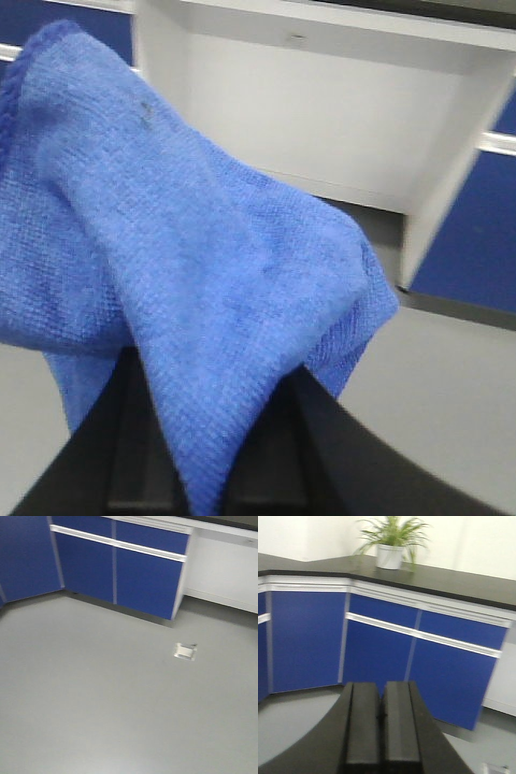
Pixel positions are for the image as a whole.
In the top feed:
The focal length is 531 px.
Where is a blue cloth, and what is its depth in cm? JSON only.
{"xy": [184, 249], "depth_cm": 10.3}
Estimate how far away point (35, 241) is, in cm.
10.6
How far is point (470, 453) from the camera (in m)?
1.127
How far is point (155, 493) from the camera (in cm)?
7.2
